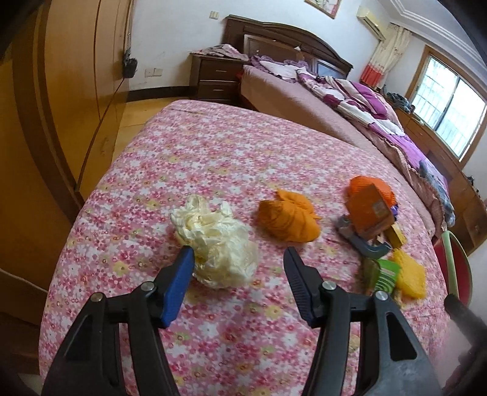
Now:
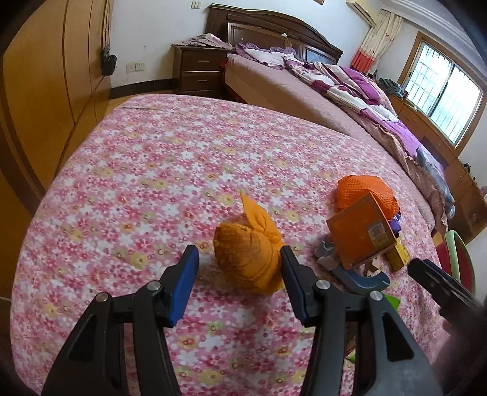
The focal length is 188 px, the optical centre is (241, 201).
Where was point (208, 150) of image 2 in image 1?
[254, 150]
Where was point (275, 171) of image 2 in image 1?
[304, 170]
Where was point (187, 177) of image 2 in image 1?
[243, 168]
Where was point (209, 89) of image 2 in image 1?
[225, 98]
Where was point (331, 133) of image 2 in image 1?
[343, 145]
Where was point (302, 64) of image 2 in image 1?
[314, 78]
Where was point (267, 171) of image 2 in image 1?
[299, 170]
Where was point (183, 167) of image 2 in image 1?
[239, 161]
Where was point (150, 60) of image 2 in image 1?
[168, 66]
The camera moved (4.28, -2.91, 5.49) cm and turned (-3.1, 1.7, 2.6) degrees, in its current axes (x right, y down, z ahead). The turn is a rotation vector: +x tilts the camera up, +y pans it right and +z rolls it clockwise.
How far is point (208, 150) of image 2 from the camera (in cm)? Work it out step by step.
In image 1: (254, 150)
Lens distortion: small
With the camera's turn undone = (254, 150) rotated by (3.1, -1.7, -2.6) degrees = (246, 139)
Shift in x = 246 − 208 = 38 px
Pixels from centre = 246 − 241 = 5 px
Depth = (focal length × move right − pixels from centre × move ahead) ÷ shift = (188 × 4.28 − 5 × 5.49) ÷ 38 = (804.64 − 27.45) ÷ 38 = 777.19 ÷ 38 = 20.5 cm
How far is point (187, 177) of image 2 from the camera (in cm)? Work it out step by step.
In image 1: (243, 168)
Lens distortion: small
With the camera's turn undone = (243, 168) rotated by (3.1, -1.7, -2.6) degrees = (236, 157)
Shift in x = 236 − 187 = 49 px
Pixels from centre = 236 − 241 = -5 px
Depth = (focal length × move right − pixels from centre × move ahead) ÷ shift = (188 × 4.28 − (-5) × 5.49) ÷ 49 = (804.64 − (-27.45)) ÷ 49 = 832.09 ÷ 49 = 17.0 cm
